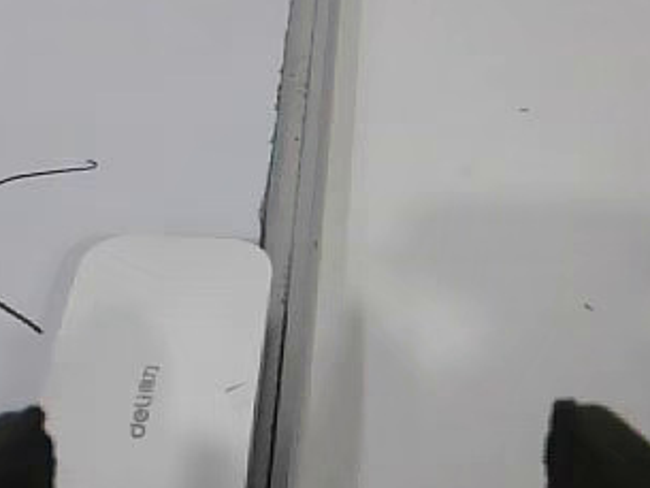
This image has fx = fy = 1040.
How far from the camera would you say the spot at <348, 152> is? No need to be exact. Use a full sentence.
Looking through the camera, the spot at <348, 152> is about 0.41 m away.
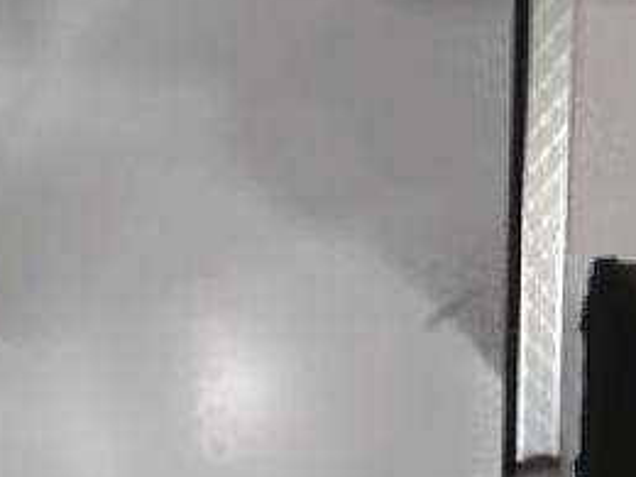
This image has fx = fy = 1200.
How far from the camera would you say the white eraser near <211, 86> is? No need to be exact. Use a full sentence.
Looking through the camera, the white eraser near <211, 86> is about 0.12 m away.
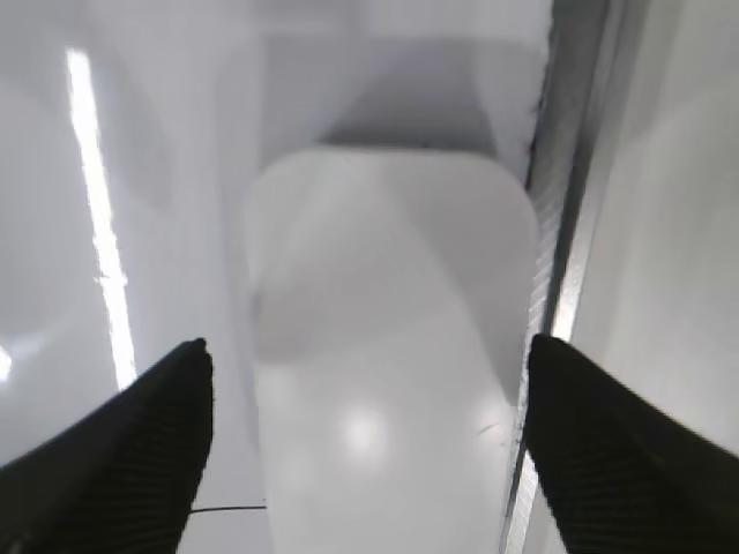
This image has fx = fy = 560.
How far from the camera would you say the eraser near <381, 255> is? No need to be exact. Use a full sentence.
Looking through the camera, the eraser near <381, 255> is about 0.11 m away.
